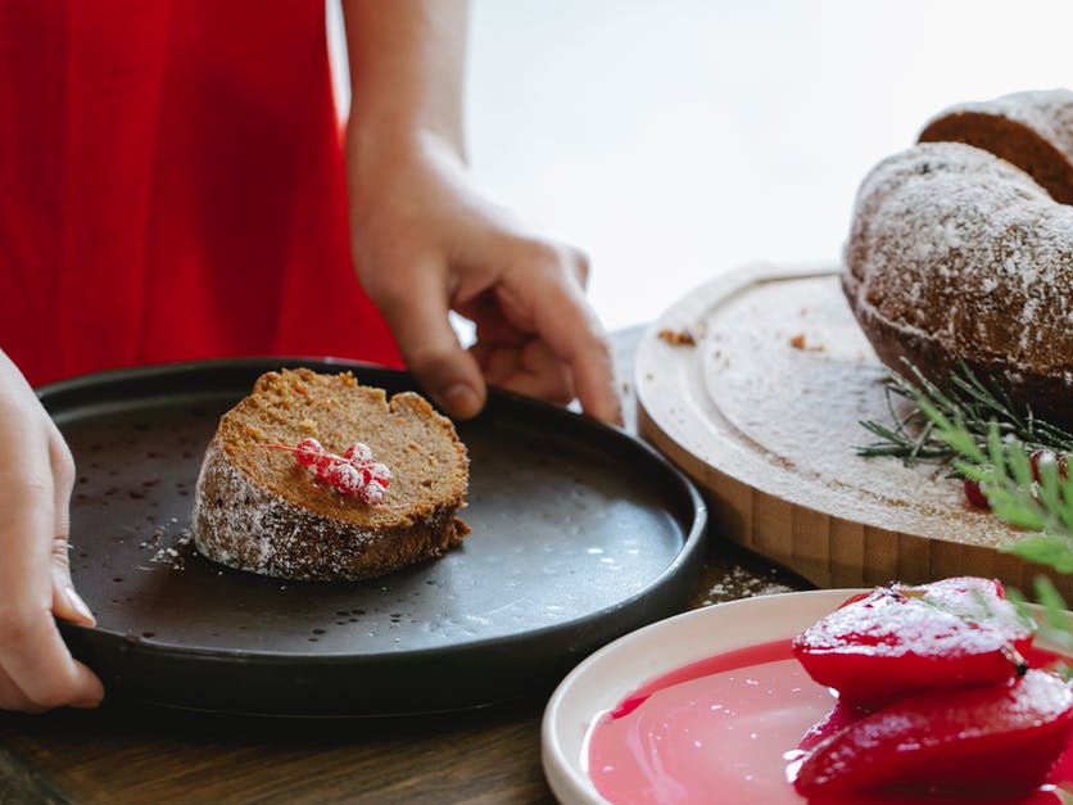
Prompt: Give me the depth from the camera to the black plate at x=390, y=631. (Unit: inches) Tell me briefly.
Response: Roughly 29.7 in from the viewpoint.

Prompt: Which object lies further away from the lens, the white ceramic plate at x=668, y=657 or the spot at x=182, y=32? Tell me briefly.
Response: The spot at x=182, y=32 is further.

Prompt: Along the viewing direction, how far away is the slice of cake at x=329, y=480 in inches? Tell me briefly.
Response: 31.7 in or so.

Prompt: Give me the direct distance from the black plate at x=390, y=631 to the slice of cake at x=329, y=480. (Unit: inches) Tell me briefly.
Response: Around 3.0 in, point to point.

